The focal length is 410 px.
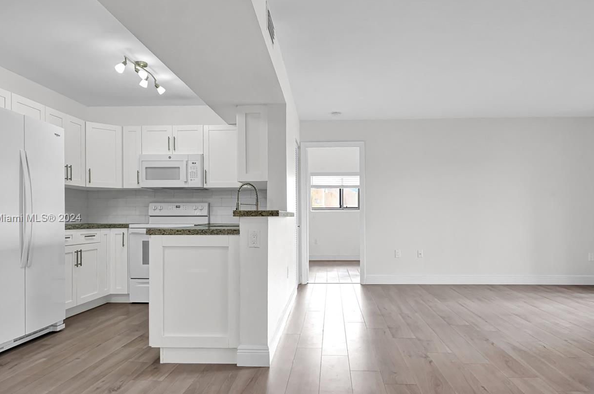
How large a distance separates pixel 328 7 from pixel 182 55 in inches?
40.3

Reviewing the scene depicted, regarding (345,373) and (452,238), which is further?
(452,238)

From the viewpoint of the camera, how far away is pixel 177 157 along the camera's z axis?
199 inches

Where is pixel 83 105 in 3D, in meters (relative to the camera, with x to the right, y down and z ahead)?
(-2.76, -1.17, 5.52)

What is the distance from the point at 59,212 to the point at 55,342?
1.10m

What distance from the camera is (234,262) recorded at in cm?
281

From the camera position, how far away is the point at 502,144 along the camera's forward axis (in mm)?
5915

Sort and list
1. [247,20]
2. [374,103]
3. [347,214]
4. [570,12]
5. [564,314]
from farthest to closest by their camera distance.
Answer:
[347,214] → [374,103] → [564,314] → [570,12] → [247,20]

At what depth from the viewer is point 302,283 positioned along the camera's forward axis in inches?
239

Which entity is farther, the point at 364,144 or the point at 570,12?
the point at 364,144

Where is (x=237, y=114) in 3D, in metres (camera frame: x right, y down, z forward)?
(-0.57, -0.79, 4.02)

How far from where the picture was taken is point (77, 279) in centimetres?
429

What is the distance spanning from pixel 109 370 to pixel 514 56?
162 inches

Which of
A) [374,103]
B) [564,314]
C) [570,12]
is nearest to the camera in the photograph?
[570,12]

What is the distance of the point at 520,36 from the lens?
10.7ft

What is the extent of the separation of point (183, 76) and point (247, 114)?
3.09 ft

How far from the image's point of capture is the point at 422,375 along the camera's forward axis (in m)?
2.45

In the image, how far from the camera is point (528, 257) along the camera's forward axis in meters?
5.80

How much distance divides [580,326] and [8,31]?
5399 millimetres

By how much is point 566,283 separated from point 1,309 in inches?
262

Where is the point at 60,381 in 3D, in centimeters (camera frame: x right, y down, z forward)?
(-142, 112, 248)

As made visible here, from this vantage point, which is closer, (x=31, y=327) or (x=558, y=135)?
(x=31, y=327)

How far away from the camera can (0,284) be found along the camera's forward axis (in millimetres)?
3014
